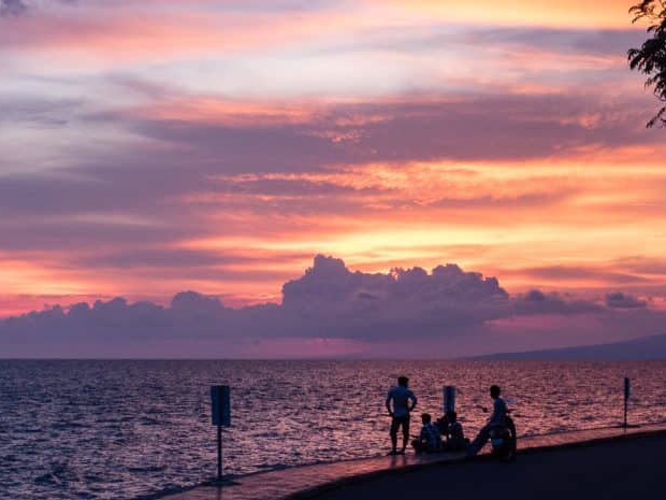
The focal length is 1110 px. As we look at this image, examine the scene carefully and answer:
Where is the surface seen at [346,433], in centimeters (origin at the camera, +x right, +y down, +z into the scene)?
(69, 951, 5741)

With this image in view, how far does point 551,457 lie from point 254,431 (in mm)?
33811

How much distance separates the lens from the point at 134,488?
35.5 metres

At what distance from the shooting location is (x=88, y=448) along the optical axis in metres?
51.8

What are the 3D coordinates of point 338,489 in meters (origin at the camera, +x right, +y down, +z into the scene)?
(0.11, 4.42, 20.44)

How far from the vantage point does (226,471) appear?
3883cm

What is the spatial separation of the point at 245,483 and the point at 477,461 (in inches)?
295

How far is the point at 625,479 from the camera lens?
22514 millimetres

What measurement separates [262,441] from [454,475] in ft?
100

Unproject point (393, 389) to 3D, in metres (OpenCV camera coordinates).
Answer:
(1.46, 3.37, 26.80)

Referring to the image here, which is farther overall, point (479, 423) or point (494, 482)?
point (479, 423)

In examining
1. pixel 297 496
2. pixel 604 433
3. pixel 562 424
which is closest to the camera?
pixel 297 496

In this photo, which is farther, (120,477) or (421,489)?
(120,477)

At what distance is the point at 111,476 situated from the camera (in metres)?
39.4

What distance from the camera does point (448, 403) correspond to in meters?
28.7

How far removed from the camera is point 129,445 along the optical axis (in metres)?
53.5

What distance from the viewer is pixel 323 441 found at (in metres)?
52.2

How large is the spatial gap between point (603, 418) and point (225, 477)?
1970 inches

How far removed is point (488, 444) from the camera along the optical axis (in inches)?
1378

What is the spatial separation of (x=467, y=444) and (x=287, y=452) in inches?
742

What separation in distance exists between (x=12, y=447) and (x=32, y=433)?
379 inches

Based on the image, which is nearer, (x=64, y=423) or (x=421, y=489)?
(x=421, y=489)

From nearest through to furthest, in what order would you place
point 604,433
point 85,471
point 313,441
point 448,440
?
point 448,440, point 604,433, point 85,471, point 313,441
